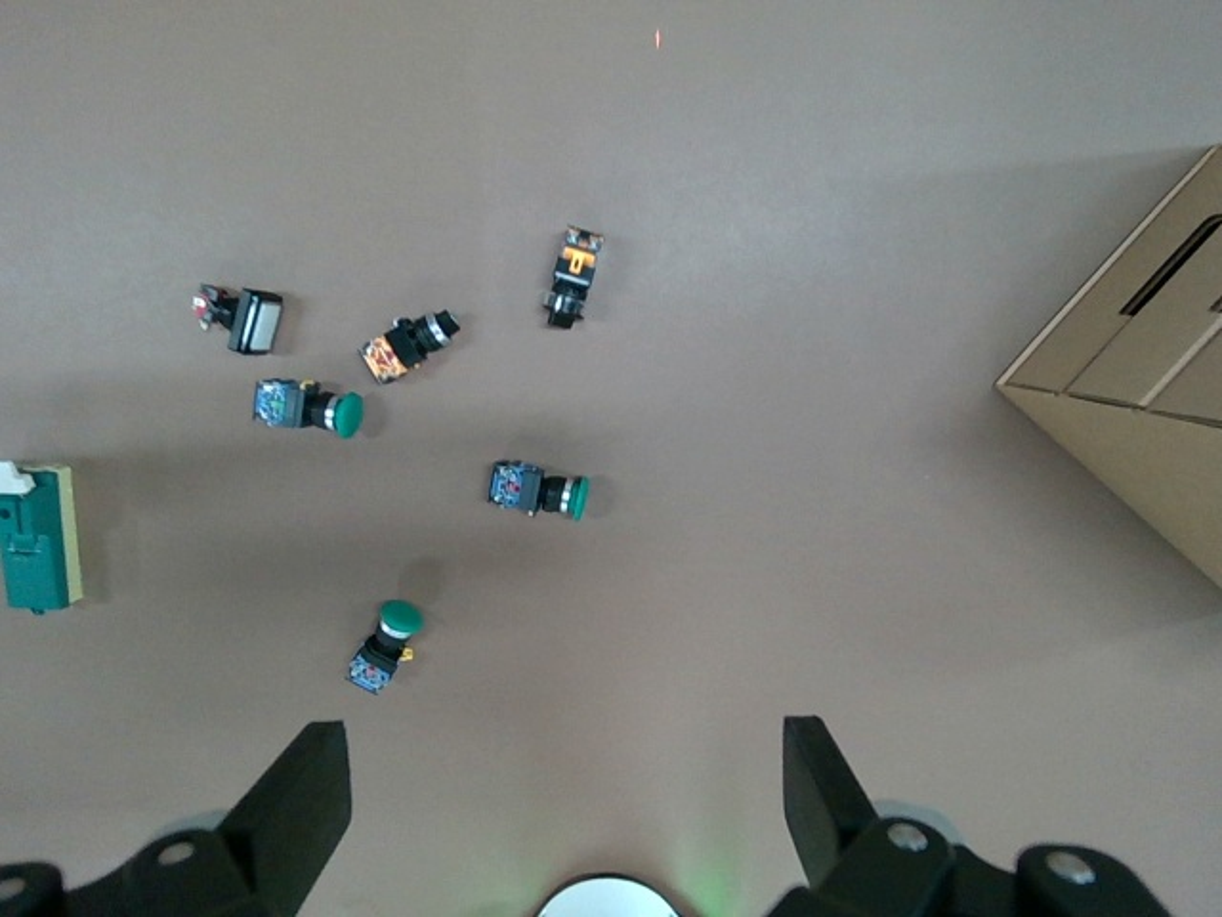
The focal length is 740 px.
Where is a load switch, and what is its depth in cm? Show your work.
Position in the image: (39, 539)
Edge pixels: (31, 467), (45, 612)
Span in pixels = √((45 - 31)² + (612 - 467)²) = 146 px
True span ≈ 12.5 cm
Depth = focal length · true span / span in pixels = 740 · 12.5 / 146 = 63.4 cm
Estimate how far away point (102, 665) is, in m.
0.666
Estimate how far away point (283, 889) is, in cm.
12.1
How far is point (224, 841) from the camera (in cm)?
11.0
